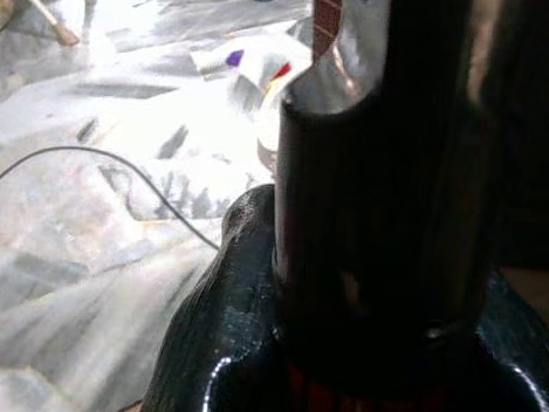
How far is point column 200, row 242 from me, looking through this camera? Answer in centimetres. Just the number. 112.2
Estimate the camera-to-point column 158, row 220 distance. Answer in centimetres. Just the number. 118.0
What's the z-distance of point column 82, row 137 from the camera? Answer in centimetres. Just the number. 143.1
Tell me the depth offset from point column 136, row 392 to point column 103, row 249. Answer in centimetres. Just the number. 23.7
